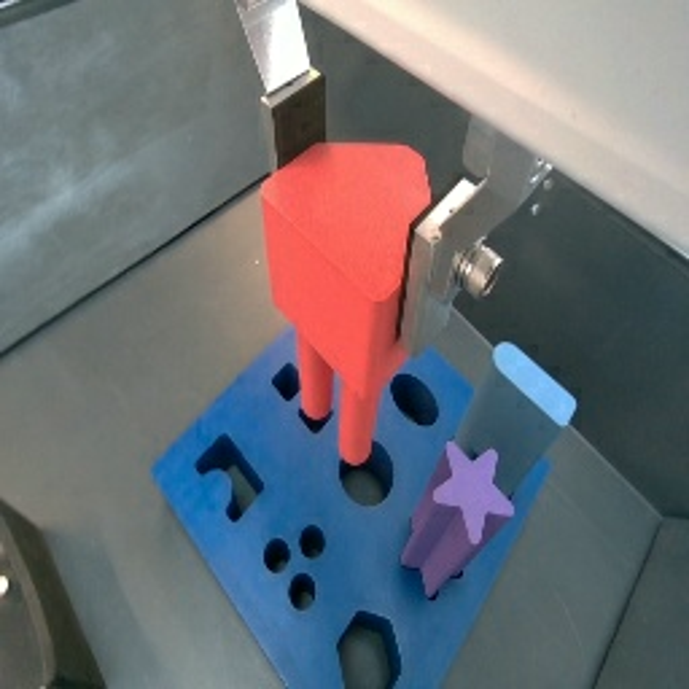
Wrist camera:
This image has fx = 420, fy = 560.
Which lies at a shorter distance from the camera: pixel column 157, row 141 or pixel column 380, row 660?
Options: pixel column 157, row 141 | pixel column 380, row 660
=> pixel column 380, row 660
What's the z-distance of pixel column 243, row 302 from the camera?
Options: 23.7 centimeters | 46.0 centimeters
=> 46.0 centimeters
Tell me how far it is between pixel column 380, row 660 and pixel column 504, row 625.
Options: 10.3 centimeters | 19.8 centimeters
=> 10.3 centimeters
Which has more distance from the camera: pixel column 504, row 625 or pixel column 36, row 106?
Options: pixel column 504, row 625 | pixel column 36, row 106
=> pixel column 36, row 106
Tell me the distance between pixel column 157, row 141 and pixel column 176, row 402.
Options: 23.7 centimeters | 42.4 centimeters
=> 23.7 centimeters
